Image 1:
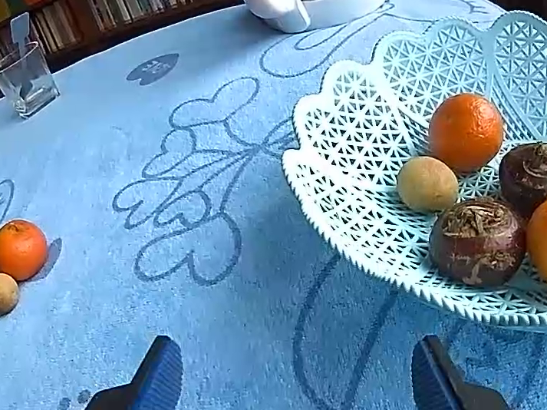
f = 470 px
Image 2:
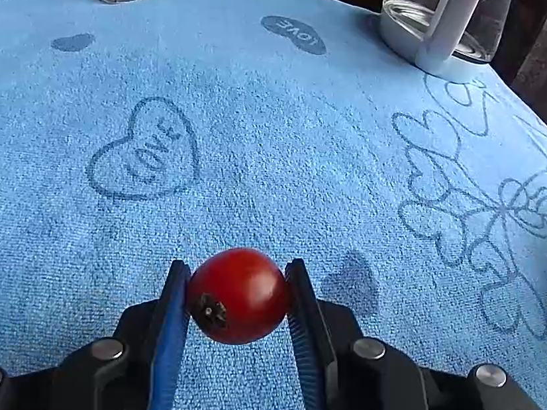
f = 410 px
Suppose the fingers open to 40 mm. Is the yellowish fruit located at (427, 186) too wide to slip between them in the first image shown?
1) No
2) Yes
1
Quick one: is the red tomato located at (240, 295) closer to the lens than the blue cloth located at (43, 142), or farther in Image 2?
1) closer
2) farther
1
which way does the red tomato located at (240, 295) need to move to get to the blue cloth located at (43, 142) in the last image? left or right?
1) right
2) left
2
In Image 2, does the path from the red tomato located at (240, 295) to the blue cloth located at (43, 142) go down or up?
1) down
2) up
2
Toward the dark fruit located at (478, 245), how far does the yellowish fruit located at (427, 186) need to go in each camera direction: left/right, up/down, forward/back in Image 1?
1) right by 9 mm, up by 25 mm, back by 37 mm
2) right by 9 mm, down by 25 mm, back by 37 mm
2
